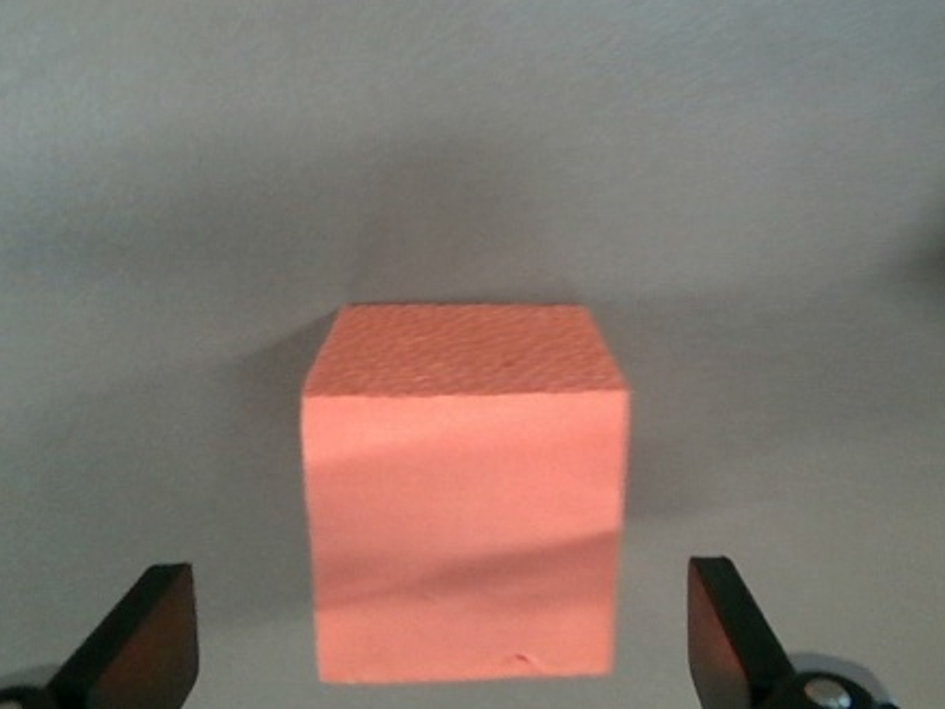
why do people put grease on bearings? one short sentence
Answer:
Grease reduces friction and wear between the moving parts and helps keep out dirt and moisture.
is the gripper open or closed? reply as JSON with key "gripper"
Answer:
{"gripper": "open"}
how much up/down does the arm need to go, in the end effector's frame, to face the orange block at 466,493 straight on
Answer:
1.8 cm up
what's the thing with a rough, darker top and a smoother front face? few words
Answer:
an orange foam-like block
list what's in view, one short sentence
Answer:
An orange block sits on a plain grey surface between two dark gripper fingers.
